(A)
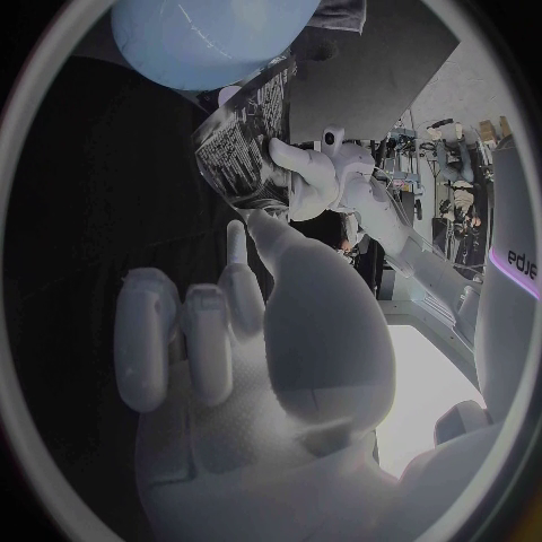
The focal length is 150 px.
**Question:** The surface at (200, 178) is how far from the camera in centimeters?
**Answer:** 78.2 cm.

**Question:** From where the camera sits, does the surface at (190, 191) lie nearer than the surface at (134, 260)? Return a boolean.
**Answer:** False

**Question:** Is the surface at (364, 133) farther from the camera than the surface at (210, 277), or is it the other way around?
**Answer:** The surface at (210, 277).

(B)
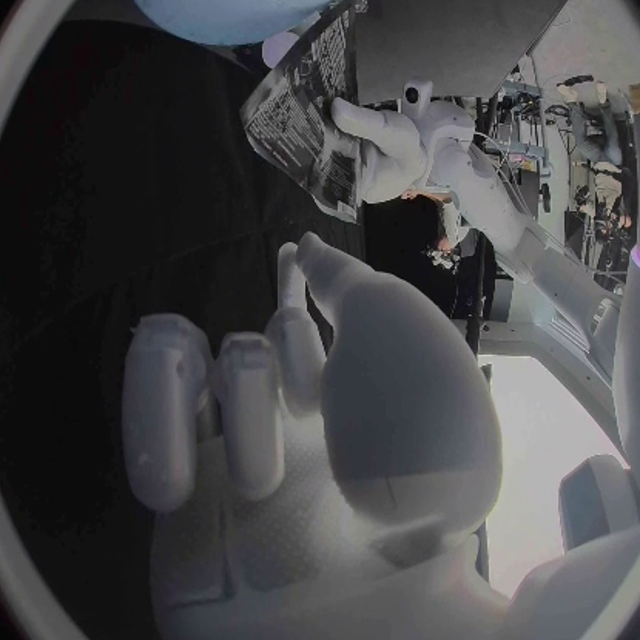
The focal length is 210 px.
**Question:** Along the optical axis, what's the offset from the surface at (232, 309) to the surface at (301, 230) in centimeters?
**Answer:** 46.8 cm.

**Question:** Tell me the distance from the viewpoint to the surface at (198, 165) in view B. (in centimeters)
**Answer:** 57.6 cm.

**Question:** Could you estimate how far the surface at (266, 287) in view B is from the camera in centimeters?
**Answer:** 100.9 cm.

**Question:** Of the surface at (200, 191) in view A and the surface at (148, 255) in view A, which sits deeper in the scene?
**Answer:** The surface at (200, 191) in view A.

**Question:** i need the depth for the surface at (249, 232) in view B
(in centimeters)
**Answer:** 85.9 cm.

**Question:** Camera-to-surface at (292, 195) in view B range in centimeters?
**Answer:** 114.5 cm.

